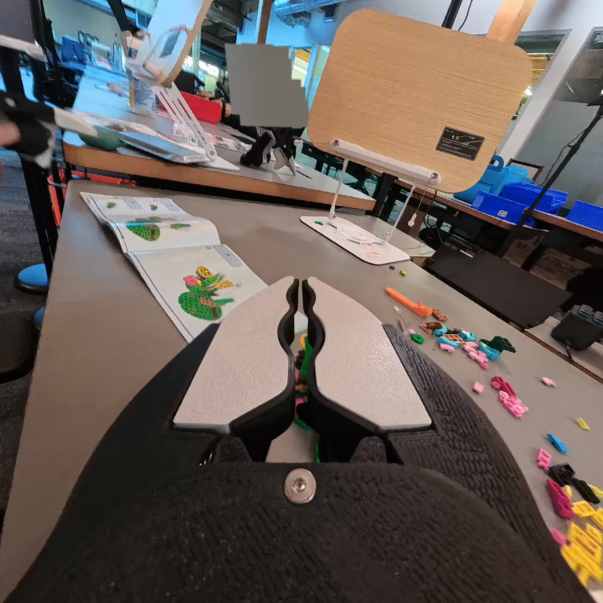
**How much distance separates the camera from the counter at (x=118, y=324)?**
0.227 meters

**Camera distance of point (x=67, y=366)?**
0.186 meters

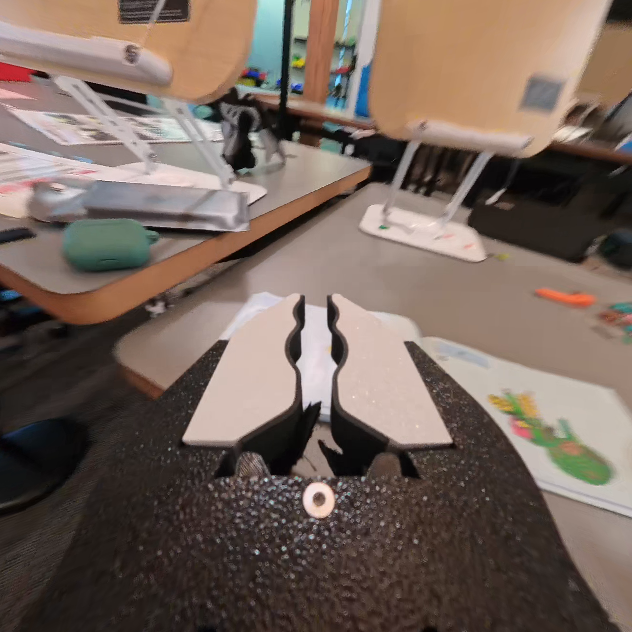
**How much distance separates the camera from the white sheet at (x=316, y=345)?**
0.258 meters

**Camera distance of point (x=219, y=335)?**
0.251 meters

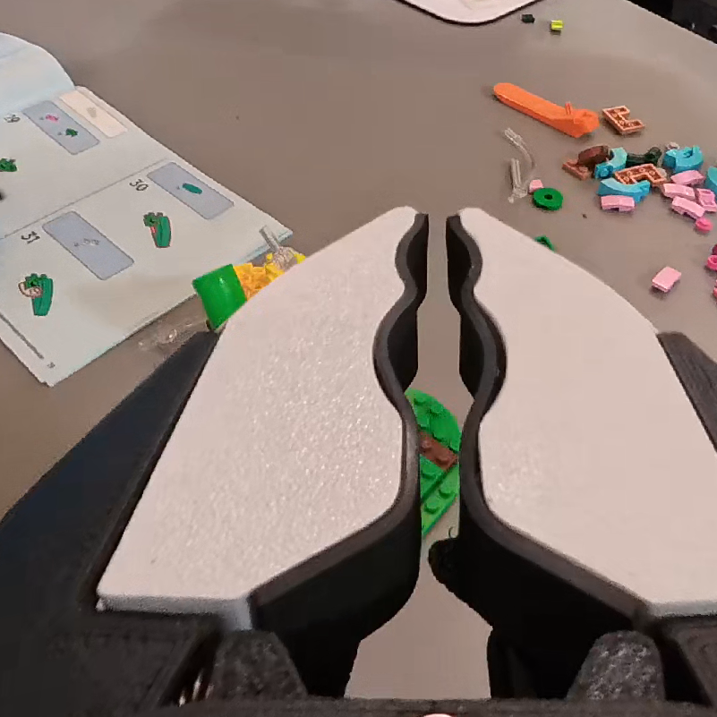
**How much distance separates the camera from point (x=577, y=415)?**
0.082 meters

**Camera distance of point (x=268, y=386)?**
0.091 meters

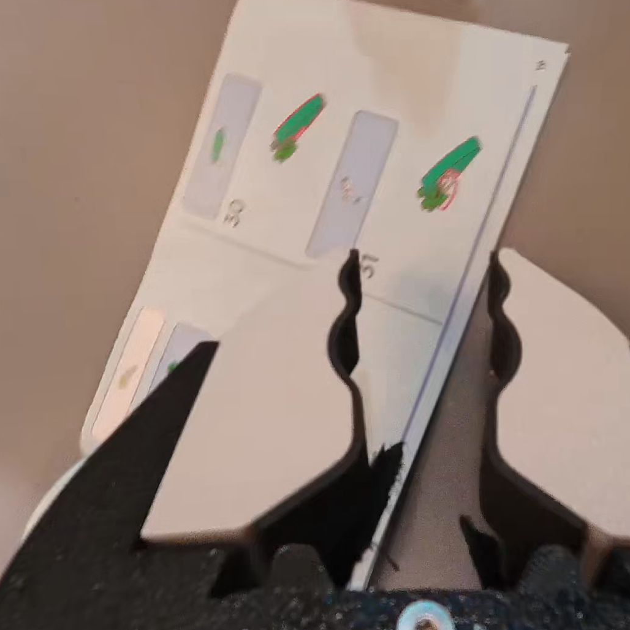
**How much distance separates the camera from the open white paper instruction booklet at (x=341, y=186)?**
0.174 meters

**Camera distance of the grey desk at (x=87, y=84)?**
0.230 meters

